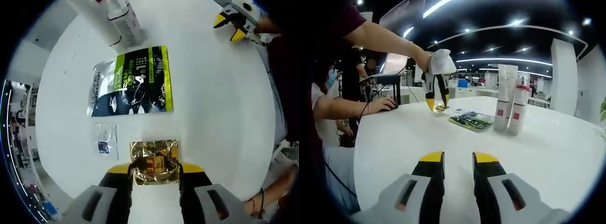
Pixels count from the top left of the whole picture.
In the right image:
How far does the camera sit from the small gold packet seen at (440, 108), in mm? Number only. 361
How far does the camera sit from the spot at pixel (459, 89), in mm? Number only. 3065
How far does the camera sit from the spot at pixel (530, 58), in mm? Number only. 3237
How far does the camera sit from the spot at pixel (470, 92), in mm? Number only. 2803
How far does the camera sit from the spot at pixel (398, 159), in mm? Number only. 128
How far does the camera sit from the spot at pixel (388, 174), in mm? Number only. 91
